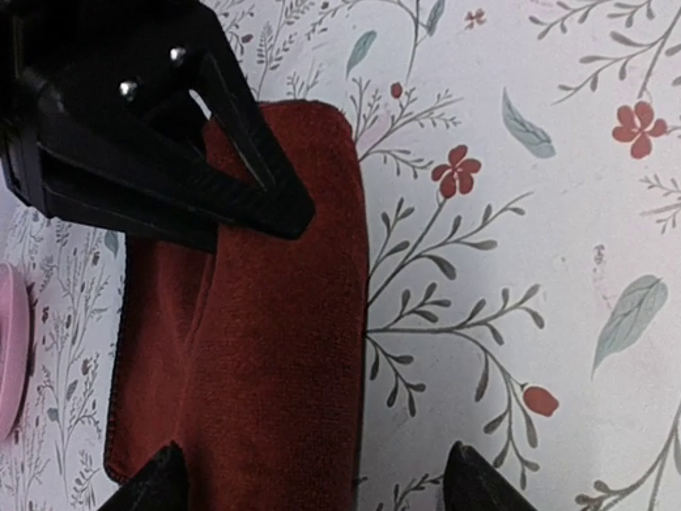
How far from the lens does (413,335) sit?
139 millimetres

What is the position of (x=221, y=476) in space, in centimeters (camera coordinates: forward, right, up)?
(9.8, -2.9, -5.5)

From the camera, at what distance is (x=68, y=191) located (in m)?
0.115

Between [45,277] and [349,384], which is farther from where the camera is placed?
[45,277]

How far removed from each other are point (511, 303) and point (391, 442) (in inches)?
2.22

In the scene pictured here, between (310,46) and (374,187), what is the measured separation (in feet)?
0.320

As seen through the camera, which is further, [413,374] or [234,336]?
[413,374]

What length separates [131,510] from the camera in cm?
6.4

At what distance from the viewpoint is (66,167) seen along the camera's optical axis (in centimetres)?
11.4

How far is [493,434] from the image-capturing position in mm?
115

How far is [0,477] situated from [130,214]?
42.7 cm

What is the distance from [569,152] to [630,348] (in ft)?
0.202

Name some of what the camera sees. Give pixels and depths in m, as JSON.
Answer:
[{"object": "red-brown towel", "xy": [281, 370], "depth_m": 0.111}, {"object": "floral-covered desk", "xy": [581, 173], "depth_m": 0.121}]

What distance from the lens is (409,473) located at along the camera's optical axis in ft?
0.411

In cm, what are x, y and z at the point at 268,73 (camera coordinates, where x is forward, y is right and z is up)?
(22.3, -3.8, 9.7)

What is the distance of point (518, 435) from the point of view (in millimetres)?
111

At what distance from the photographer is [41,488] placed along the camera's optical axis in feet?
0.862

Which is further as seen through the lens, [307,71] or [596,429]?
[307,71]
